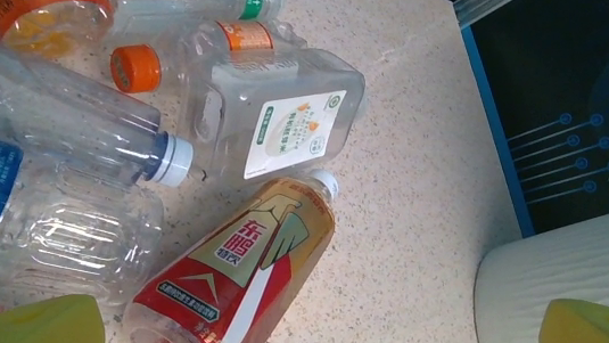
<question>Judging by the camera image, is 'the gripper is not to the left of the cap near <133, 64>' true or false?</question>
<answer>true</answer>
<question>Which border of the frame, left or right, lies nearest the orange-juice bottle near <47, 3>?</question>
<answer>left</answer>
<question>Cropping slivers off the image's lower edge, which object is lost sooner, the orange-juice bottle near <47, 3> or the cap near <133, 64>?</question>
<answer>the cap</answer>
